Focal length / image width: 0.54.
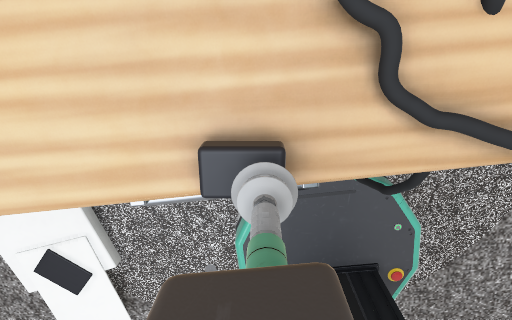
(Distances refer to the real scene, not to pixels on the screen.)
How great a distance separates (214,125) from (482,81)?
0.218 metres

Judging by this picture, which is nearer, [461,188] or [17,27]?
[17,27]

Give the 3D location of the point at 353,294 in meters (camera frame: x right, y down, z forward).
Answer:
(0.260, 0.359, 0.752)

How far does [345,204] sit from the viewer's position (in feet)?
2.560

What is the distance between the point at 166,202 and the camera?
34.1 centimetres

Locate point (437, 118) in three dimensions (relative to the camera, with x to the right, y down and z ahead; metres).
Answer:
(0.139, -0.032, 0.216)

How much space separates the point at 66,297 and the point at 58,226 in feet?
1.062

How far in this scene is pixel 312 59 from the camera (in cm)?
22.0

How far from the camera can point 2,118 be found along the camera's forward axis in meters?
0.238

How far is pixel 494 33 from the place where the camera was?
0.213 m

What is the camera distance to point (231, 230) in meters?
1.098

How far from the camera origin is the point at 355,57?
0.719 ft

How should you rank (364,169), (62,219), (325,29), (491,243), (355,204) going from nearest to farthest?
(325,29) → (364,169) → (355,204) → (62,219) → (491,243)

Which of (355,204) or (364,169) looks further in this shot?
(355,204)

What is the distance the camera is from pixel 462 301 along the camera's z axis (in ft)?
3.917

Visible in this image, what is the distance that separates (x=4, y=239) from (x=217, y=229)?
2.614ft

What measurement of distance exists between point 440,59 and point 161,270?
1207 mm

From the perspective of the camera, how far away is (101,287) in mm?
1114

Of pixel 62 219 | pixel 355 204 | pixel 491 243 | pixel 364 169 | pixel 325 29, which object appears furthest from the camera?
pixel 491 243

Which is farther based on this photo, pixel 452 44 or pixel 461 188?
pixel 461 188

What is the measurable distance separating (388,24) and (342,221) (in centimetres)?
68.0

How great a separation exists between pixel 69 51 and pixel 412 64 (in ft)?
0.881

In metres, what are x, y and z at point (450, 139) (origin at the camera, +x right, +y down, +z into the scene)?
(0.165, -0.017, 0.239)
